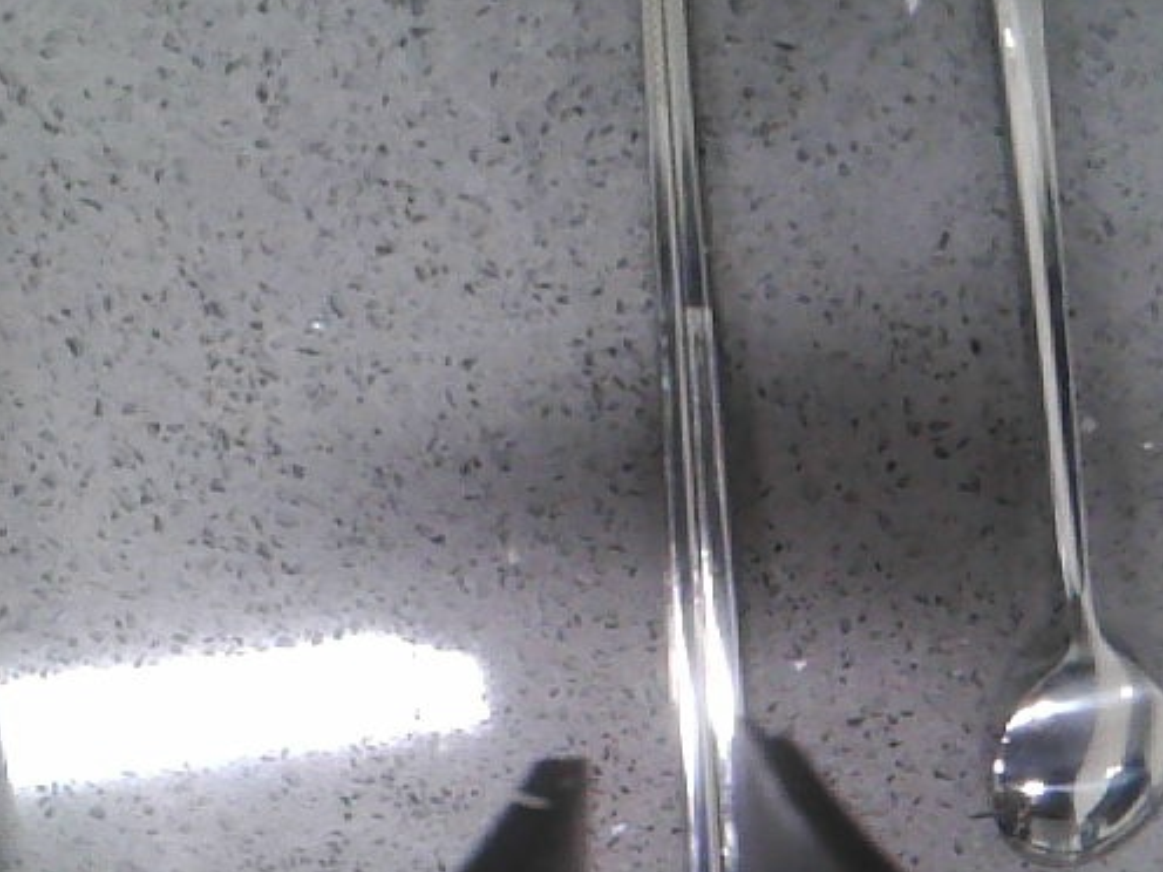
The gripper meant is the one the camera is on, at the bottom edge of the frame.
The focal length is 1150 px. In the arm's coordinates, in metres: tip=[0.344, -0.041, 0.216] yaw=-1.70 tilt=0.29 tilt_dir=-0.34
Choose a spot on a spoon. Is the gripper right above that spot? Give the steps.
Spoon: at (1082, 770)
Where the gripper would land: (638, 653)
Offset right in the picture ≈ 0.087 m
Offset up in the picture ≈ -0.027 m
Picture right, in the arm's axes = (cos(yaw), sin(yaw)) = (cos(-1.70), sin(-1.70)) = (-0.129, -0.992)
Picture up, in the arm's axes = (-sin(yaw), cos(yaw)) = (0.992, -0.129)
Move = offset right × picture right + offset up × picture up = 0.087 × (-0.129, -0.992) + (-0.027) × (0.992, -0.129) = (-0.038, -0.083) m
New position = tip + move = (0.344, -0.041) + (-0.038, -0.083) = (0.306, -0.124) m
Length of the move = √((-0.038)² + (-0.083)²) = 0.091 m
Lined up (within 0.02 m)? 0.091 ≥ 0.02, so no
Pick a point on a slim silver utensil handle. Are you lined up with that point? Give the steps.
Slim silver utensil handle: at (699, 589)
Where the gripper would land: (638, 653)
Offset right in the picture ≈ 0.013 m
Offset up in the picture ≈ 0.012 m
Picture right, in the arm's axes = (cos(yaw), sin(yaw)) = (cos(-1.70), sin(-1.70)) = (-0.129, -0.992)
Picture up, in the arm's axes = (-sin(yaw), cos(yaw)) = (0.992, -0.129)
Move = offset right × picture right + offset up × picture up = 0.013 × (-0.129, -0.992) + 0.012 × (0.992, -0.129) = (0.010, -0.014) m
New position = tip + move = (0.344, -0.041) + (0.010, -0.014) = (0.354, -0.055) m
Length of the move = √(0.010² + (-0.014)²) = 0.017 m
Lined up (within 0.02 m)? 0.017 < 0.02, so yes
